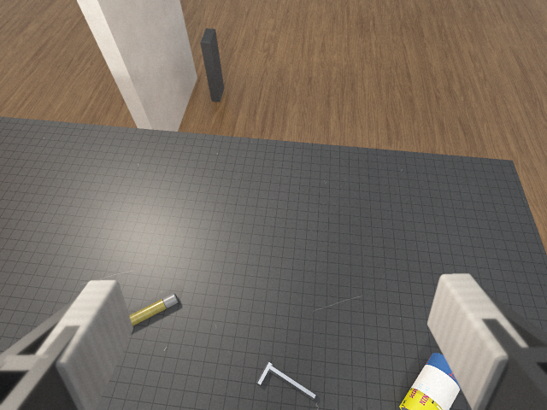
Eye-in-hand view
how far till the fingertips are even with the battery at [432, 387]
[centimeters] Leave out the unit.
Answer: 11.7
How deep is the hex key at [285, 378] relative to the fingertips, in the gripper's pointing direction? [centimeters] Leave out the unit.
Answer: 13.8
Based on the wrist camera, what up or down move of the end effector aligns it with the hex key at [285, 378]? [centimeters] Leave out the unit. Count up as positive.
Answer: -23.6
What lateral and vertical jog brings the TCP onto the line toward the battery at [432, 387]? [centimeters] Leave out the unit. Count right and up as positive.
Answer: 14.1, -21.8
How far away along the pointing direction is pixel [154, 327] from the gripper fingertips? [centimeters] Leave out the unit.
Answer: 18.3
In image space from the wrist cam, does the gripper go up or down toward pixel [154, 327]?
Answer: down
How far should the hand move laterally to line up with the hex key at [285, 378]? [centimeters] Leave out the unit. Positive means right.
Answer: 1.1
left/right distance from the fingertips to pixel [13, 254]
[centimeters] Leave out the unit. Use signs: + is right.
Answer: -31.5
